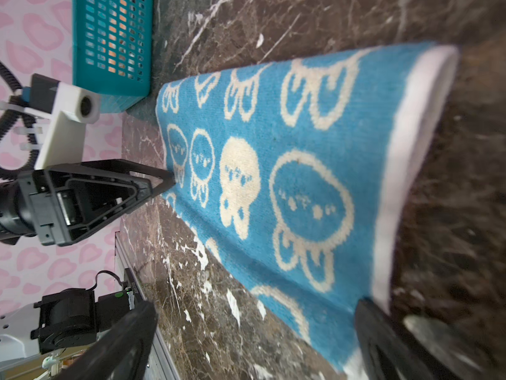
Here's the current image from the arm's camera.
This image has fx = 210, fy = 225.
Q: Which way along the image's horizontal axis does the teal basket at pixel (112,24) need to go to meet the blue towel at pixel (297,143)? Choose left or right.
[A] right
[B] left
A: [A] right
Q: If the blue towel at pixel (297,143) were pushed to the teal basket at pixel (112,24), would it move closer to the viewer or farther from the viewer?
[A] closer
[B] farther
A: [B] farther
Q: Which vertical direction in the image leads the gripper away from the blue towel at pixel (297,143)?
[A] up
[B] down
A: [B] down
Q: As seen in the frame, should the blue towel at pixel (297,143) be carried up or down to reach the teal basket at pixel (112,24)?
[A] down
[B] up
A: [B] up
